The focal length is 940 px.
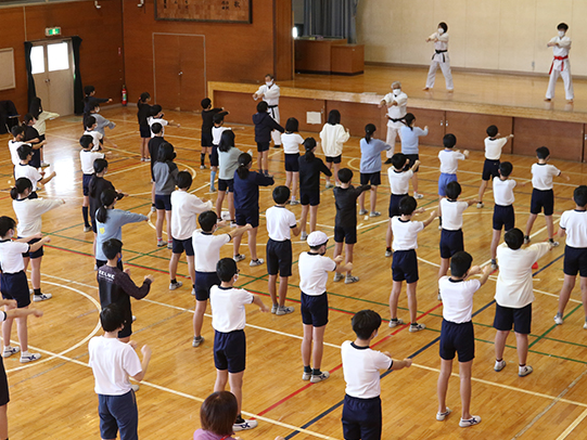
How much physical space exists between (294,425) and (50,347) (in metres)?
3.30

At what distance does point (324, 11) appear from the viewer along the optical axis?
92.7 ft

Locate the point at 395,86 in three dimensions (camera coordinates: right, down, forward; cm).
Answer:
(188, -248, 1757)

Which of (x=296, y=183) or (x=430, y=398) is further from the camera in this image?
(x=296, y=183)

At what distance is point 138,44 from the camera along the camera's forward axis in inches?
1037

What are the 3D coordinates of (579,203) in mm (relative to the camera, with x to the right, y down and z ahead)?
(3166, -188, 10665)

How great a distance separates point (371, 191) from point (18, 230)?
6861 mm

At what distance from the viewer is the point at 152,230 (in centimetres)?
1522

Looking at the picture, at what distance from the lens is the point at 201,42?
82.0ft

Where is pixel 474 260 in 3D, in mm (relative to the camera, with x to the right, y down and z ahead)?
(2558, 575, 13540)

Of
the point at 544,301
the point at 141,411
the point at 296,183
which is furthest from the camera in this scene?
the point at 296,183

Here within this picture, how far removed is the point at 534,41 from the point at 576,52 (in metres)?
1.13

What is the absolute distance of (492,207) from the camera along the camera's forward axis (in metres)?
16.4

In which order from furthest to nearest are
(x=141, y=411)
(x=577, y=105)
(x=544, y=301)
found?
1. (x=577, y=105)
2. (x=544, y=301)
3. (x=141, y=411)

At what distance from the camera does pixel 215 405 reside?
5547 mm

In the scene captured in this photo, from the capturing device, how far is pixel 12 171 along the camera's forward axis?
19.3 m

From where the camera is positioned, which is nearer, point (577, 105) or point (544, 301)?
point (544, 301)

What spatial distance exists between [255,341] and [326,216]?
5121mm

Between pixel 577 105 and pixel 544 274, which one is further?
pixel 577 105

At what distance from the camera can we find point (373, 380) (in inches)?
285

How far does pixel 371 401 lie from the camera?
7307 millimetres

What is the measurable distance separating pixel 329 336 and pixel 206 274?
1863 mm

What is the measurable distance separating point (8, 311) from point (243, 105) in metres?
16.1
